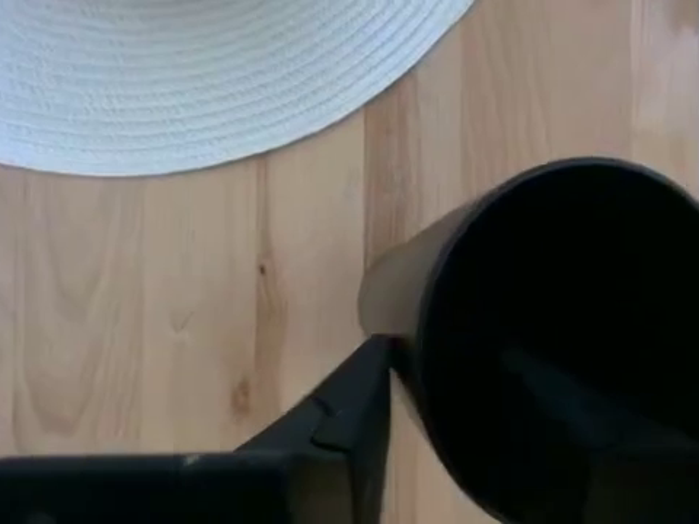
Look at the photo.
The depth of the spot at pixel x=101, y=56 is 197 mm.
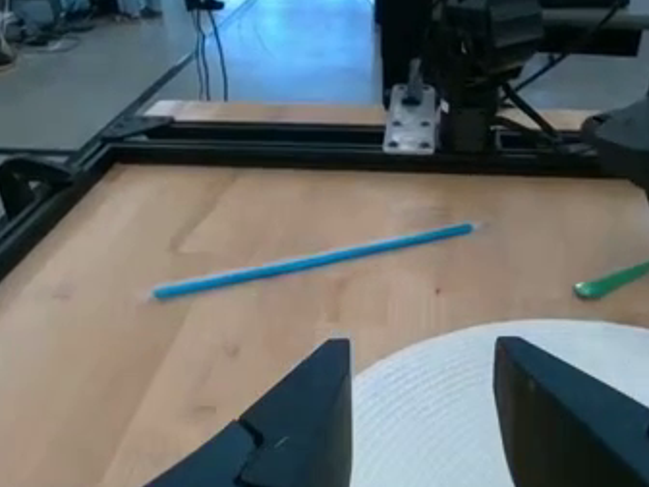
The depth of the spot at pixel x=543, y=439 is 82 mm.
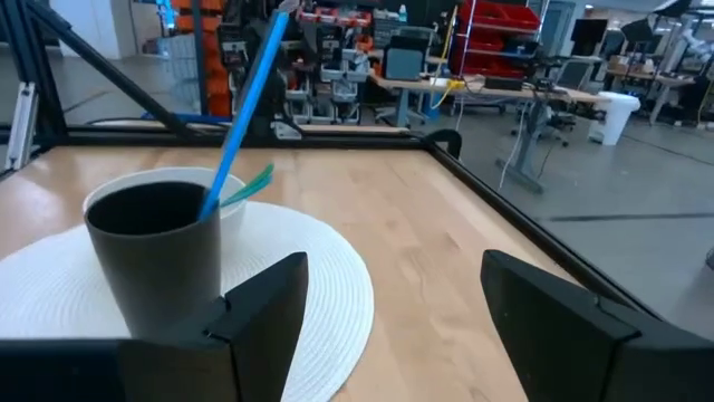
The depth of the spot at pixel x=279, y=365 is 81 mm.
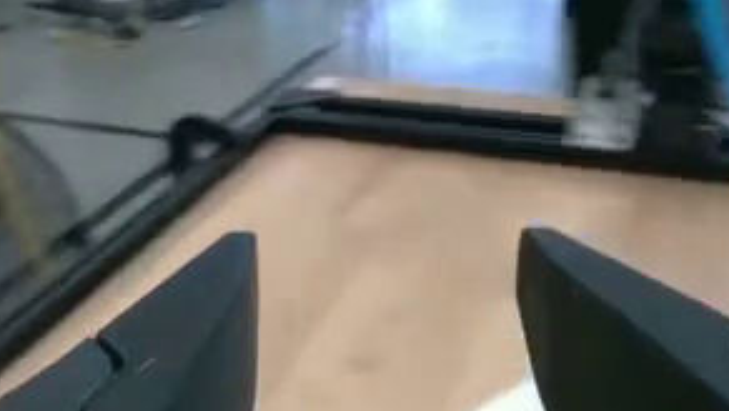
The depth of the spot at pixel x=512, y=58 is 3415 mm.
